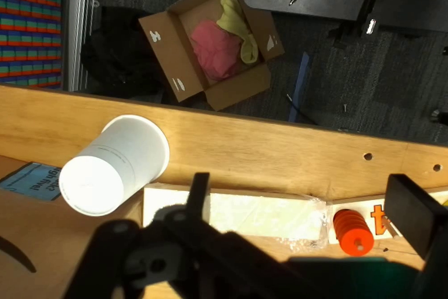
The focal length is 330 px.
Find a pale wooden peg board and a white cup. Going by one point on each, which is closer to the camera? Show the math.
Pale wooden peg board: pixel (362, 204), depth: about 39.2 cm
White cup: pixel (125, 158), depth: about 31.4 cm
Depths: 31.4 < 39.2
Answer: white cup
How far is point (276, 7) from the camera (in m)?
0.466
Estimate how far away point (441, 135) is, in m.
1.285
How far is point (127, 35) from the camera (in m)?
1.058
